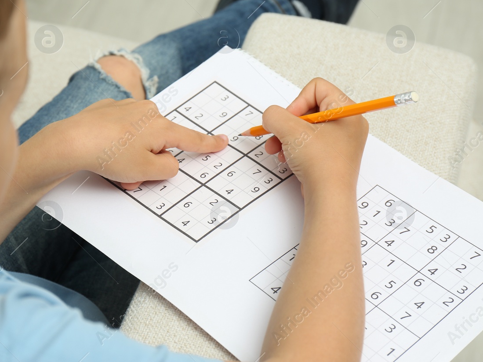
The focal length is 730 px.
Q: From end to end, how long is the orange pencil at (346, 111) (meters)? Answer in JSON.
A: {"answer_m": 0.151}
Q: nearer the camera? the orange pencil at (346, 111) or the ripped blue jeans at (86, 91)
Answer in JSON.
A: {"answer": "orange pencil"}
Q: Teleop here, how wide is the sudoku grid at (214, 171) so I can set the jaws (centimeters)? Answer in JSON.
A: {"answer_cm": 11.0}
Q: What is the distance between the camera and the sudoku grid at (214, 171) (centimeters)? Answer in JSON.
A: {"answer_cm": 65.1}
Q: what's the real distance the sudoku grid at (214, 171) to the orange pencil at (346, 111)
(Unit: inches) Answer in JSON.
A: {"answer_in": 4.9}
